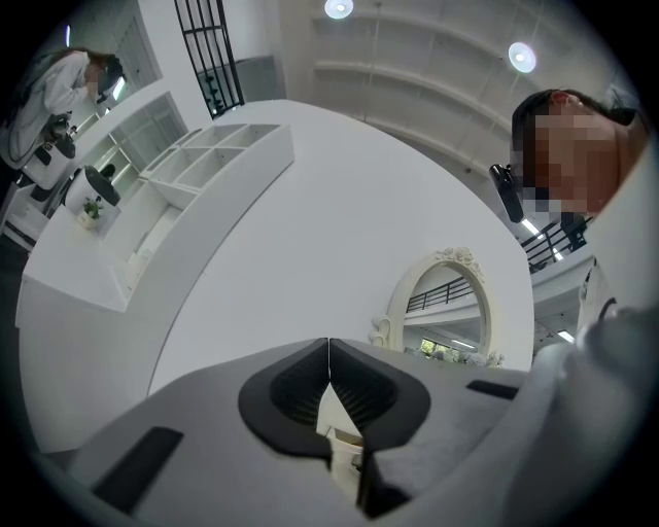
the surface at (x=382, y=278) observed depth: 607 mm
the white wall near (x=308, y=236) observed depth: 678 mm
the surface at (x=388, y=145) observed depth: 1086 mm
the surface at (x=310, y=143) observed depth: 1033 mm
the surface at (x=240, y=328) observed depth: 510 mm
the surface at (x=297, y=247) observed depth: 654 mm
